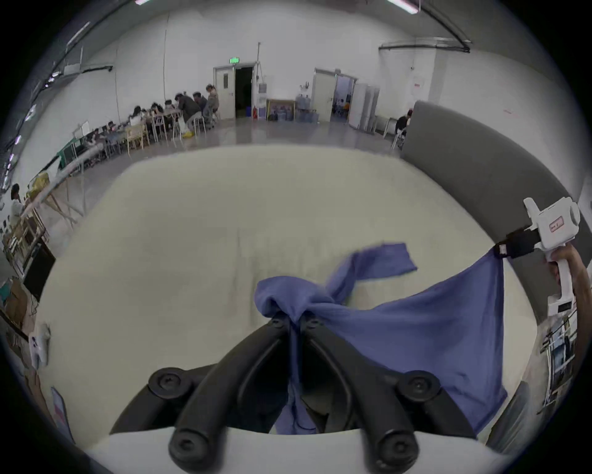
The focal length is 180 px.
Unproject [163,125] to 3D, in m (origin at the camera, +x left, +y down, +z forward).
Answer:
(3.397, -2.893, 3.030)

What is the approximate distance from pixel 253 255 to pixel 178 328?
21.1cm

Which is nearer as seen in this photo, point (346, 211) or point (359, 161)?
point (346, 211)

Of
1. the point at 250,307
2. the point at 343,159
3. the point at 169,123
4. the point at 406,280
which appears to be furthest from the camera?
the point at 169,123

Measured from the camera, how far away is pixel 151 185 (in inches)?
22.43

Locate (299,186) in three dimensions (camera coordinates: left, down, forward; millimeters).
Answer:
(-11, -178, 593)

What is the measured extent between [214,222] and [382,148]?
4798 millimetres

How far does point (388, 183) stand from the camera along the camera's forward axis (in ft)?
2.345

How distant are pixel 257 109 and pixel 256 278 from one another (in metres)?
6.755

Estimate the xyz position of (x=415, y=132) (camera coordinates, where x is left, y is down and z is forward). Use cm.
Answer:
(-84.0, -74.0, 89.5)

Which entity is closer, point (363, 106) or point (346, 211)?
point (346, 211)

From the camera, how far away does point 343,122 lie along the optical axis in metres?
6.353

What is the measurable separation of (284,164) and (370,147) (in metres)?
3.982

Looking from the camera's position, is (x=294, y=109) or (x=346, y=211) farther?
(x=294, y=109)

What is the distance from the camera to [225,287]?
1.002ft

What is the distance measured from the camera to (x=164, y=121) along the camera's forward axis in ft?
9.871

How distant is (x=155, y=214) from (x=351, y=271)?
1.910 ft

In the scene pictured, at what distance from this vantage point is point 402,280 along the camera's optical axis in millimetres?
347

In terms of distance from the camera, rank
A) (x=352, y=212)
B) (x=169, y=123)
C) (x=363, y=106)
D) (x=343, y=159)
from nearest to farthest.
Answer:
(x=352, y=212), (x=343, y=159), (x=169, y=123), (x=363, y=106)

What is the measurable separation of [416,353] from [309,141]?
3793 millimetres

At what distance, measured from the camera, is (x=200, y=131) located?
3.640 meters

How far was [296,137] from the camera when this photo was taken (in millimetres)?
3467

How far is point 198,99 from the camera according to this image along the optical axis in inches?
119.11
